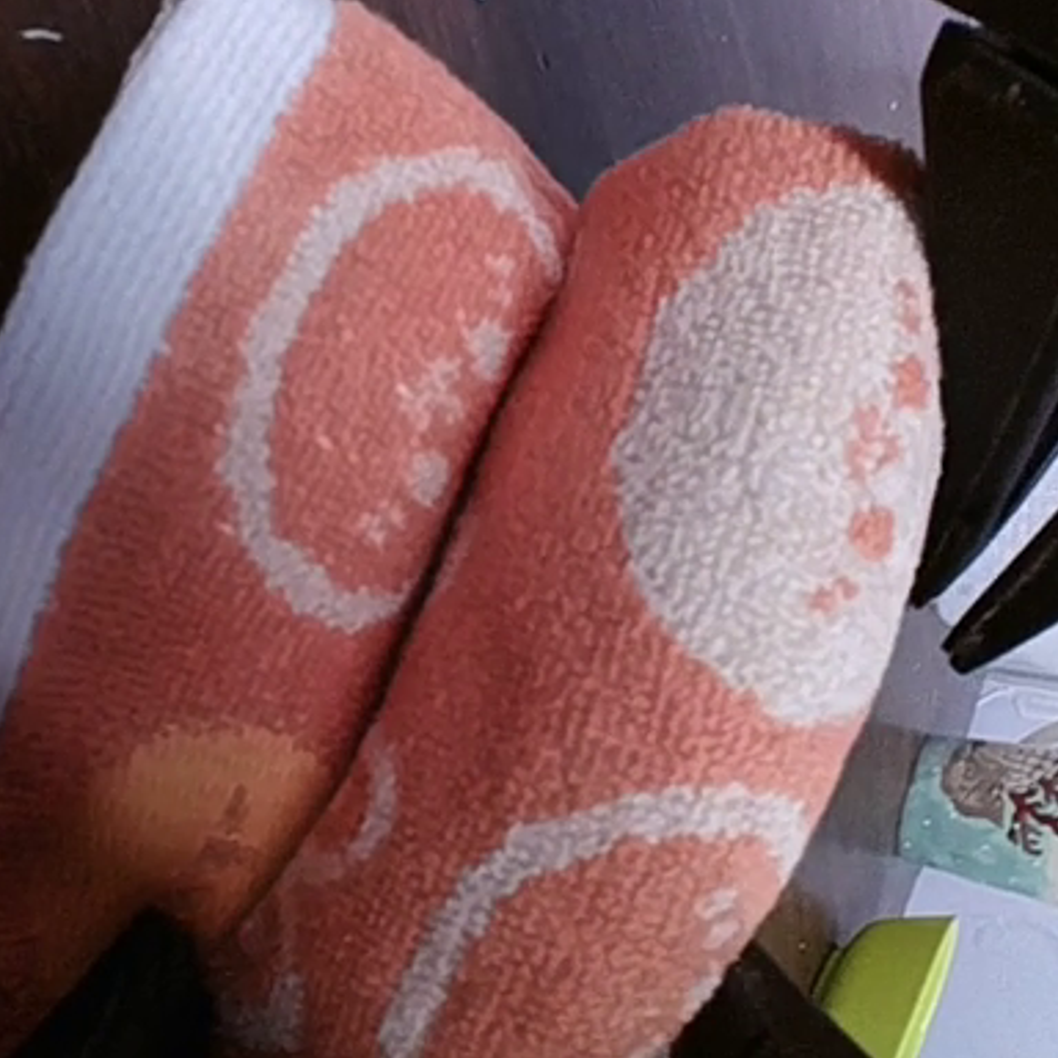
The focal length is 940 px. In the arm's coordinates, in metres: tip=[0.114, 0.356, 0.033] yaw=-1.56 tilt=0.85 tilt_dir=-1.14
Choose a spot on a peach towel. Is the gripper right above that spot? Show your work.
Peach towel: at (467, 894)
Spot straight below the gripper: (256, 864)
Error right in the picture ≈ -0.014 m, after correcting for the viewing angle (in raw pixels, the point is right of the landing spot)
Error up in the picture ≈ 0.023 m, after correcting for the viewing angle (in raw pixels, the point is below the landing spot)
Picture right, in the arm's axes = (cos(yaw), sin(yaw)) = (cos(-1.56), sin(-1.56)) = (0.011, -1.000)
Picture up, in the arm's axes = (-sin(yaw), cos(yaw)) = (1.000, 0.011)
Move = error right × picture right + error up × picture up = -0.014 × (0.011, -1.000) + 0.023 × (1.000, 0.011) = (0.023, 0.014) m
Goal = tip + move = (0.114, 0.356) + (0.023, 0.014) = (0.137, 0.370) m
Distance to move = √(0.023² + 0.014²) = 0.027 m
Lined up (within 0.02 m)? 0.027 ≥ 0.02, so no
